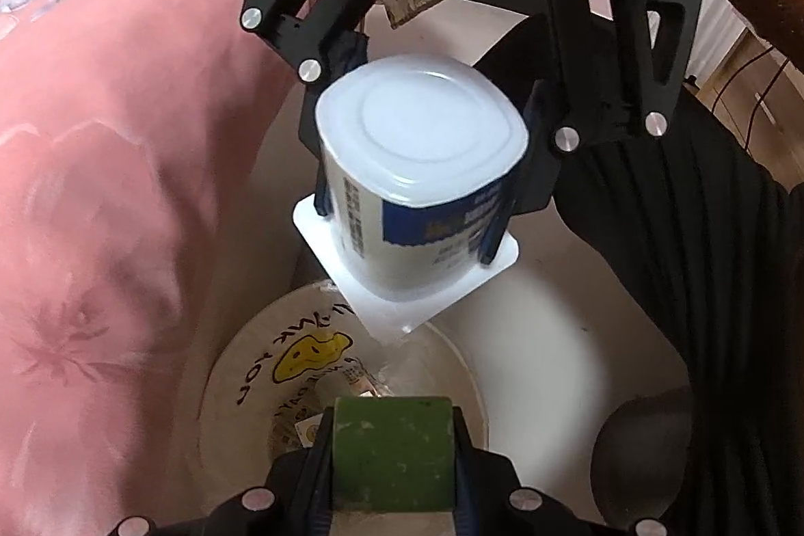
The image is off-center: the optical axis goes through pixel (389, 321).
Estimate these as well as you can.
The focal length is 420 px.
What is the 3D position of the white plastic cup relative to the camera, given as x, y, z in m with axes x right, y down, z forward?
[0.005, -0.039, 0.084]
